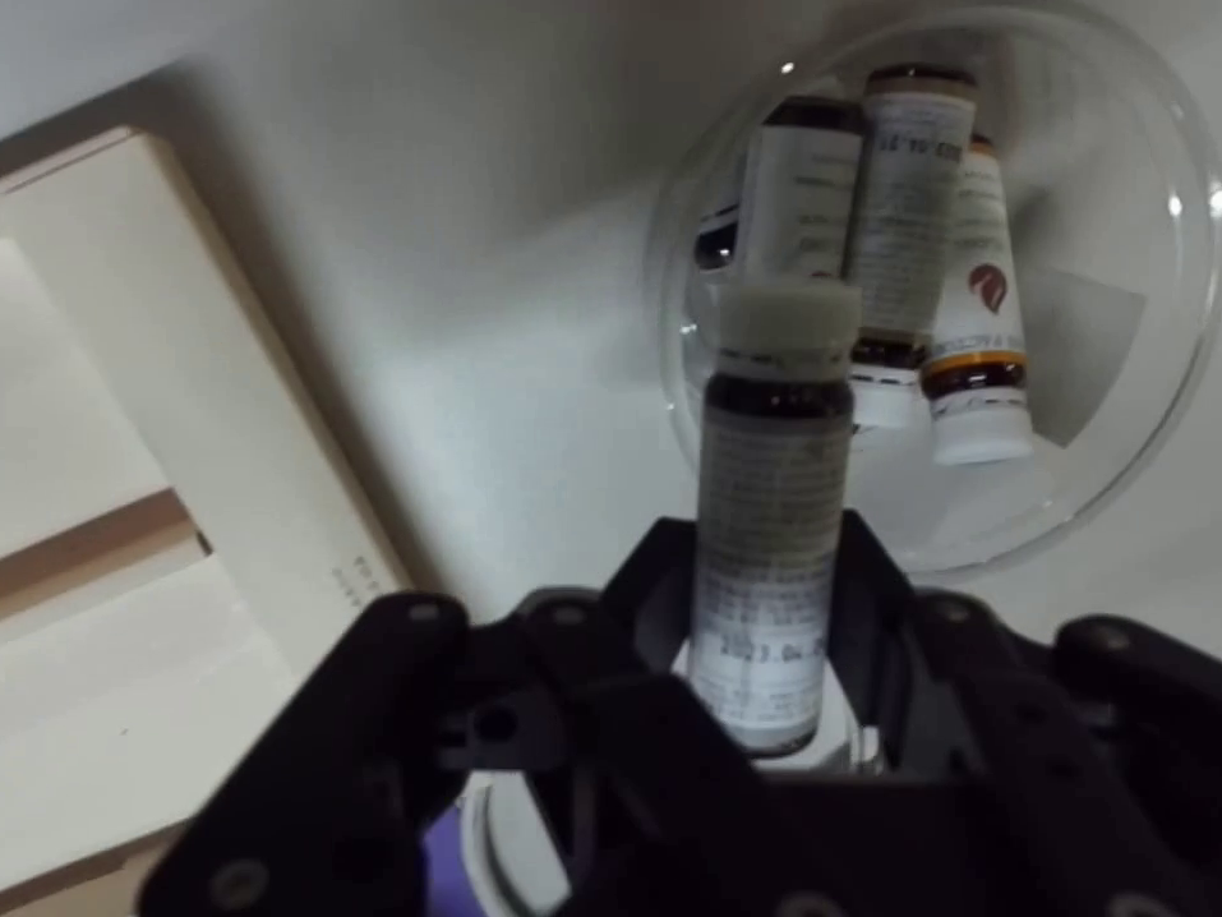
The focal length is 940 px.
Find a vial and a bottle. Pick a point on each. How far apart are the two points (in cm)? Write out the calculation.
Vial: pixel (778, 404), depth ≈ 14.7 cm
Bottle: pixel (977, 353), depth ≈ 22.5 cm
Difference in the image plane ≈ 6.7 cm
Depth difference = 22.5 - 14.7 = 7.8 cm
Straight-line distance = sqrt(difference in the image plane^2 + depth difference^2) = sqrt(6.7^2 + 7.8^2) = 10.3 cm
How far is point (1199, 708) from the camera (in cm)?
10.6
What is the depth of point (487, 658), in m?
0.113
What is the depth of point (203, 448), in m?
0.217
